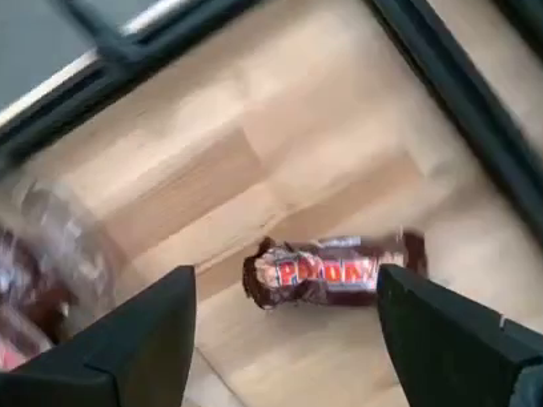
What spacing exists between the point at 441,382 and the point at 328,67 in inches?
8.36

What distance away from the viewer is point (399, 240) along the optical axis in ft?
0.75

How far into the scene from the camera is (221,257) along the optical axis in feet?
0.84

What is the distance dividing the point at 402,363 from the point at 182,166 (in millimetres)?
201

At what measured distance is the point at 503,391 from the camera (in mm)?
62

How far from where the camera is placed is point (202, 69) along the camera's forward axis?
10.72 inches

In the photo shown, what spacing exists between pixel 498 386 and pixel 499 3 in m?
0.24

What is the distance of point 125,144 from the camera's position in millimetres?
275

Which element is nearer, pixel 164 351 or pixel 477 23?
pixel 164 351

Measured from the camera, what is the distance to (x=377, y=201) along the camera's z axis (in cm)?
24.3

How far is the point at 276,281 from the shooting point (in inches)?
8.84

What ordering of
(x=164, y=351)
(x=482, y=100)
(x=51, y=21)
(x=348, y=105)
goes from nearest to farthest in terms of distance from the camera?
(x=164, y=351), (x=482, y=100), (x=348, y=105), (x=51, y=21)

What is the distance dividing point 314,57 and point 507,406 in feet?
0.76

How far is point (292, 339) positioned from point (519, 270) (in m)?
0.12

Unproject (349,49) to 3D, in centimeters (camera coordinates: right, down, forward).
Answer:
(4.5, -9.0, 25.7)

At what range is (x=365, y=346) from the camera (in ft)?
0.77

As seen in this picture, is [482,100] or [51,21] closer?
[482,100]

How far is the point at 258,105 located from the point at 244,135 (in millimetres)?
20

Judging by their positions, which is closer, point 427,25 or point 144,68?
point 427,25

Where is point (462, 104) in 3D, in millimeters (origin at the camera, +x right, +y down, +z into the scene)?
(100, -52, 231)

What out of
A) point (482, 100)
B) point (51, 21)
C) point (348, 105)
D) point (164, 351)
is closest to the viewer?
point (164, 351)

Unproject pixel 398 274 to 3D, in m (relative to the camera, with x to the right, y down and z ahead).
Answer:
(0.029, 0.016, 0.099)

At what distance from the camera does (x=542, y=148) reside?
225 mm
